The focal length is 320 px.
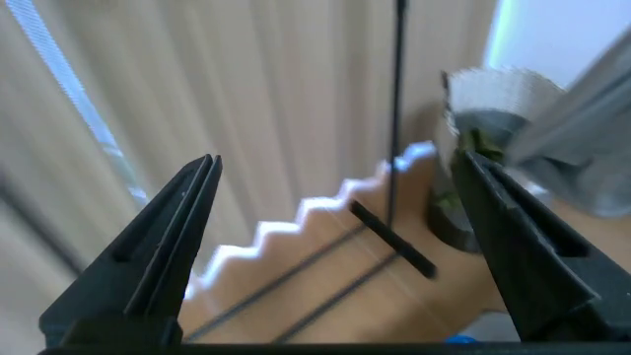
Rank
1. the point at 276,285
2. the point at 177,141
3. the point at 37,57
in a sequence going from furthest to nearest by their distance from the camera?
the point at 276,285
the point at 177,141
the point at 37,57

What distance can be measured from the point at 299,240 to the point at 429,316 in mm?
486

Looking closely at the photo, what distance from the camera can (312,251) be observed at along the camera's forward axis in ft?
3.672

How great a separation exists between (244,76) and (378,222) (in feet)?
2.209

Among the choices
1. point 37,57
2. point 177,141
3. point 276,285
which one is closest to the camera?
point 37,57

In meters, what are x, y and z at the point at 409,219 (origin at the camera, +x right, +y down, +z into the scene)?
(0.357, 0.156, 1.181)

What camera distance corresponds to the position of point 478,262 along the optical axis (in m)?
1.027

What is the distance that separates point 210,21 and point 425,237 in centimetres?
93.1

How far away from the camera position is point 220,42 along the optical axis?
0.759 meters

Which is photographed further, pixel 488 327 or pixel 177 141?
pixel 177 141

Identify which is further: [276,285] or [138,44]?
[276,285]

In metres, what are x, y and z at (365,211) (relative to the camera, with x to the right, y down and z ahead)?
(0.195, 0.127, 1.192)

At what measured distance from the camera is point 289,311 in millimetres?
970

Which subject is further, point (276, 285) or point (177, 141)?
point (276, 285)

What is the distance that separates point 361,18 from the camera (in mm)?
905

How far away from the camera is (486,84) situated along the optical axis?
1.055 metres

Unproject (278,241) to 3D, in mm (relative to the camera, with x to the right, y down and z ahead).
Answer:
(-124, 232, 1162)

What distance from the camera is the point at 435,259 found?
3.442 feet

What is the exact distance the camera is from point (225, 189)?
3.114ft

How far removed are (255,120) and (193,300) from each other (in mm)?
608

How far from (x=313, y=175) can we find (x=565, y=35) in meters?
0.990

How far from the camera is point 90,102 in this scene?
2.141 feet

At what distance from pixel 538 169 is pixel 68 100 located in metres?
1.038
